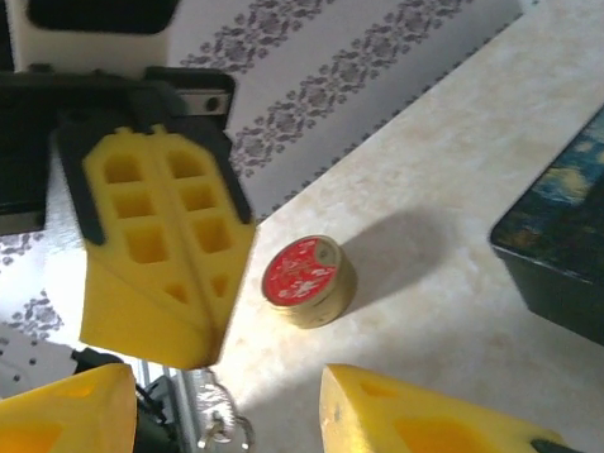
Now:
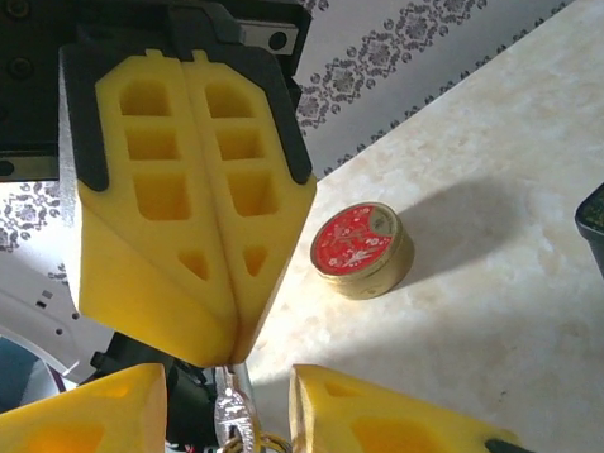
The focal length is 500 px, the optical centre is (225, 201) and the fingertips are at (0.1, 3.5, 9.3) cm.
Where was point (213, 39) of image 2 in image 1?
[166, 114]
